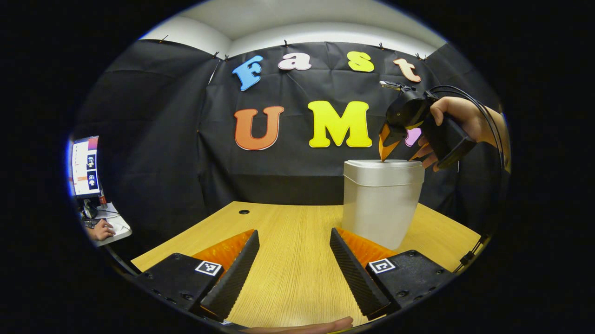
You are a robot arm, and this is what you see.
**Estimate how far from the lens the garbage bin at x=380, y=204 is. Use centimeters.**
27.6

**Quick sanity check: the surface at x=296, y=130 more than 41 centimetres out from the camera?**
Yes.

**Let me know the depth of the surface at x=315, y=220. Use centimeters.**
57.1

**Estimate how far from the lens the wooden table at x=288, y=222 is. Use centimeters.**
55.7

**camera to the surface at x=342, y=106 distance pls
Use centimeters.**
71.2

